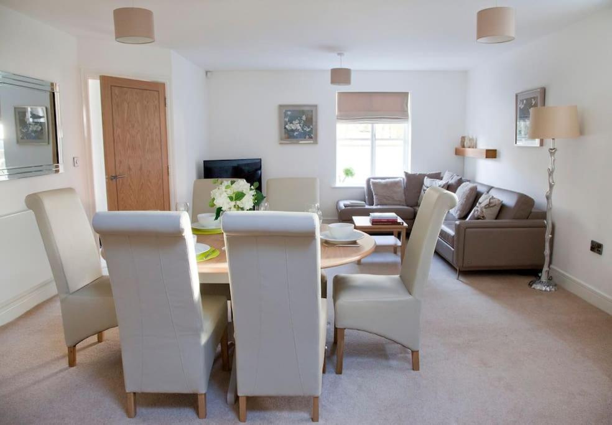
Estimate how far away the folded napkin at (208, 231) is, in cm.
334.8
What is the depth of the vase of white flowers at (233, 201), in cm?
295.9
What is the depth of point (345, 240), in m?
2.965
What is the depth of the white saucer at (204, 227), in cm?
342.8
